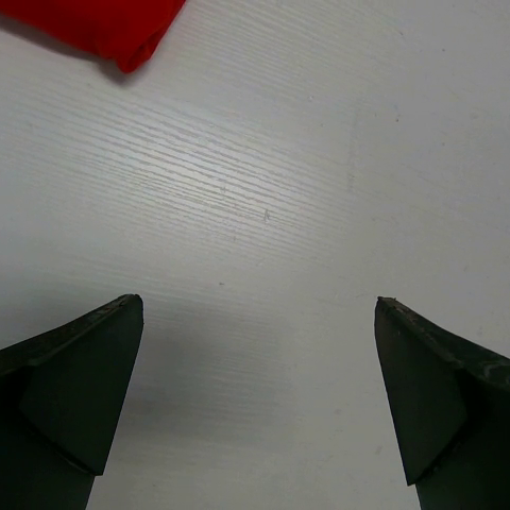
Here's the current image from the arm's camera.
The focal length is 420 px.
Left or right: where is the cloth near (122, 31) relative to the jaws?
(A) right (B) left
(B) left
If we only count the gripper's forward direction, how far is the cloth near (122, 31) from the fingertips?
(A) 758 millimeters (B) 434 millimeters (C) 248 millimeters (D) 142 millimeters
(D) 142 millimeters
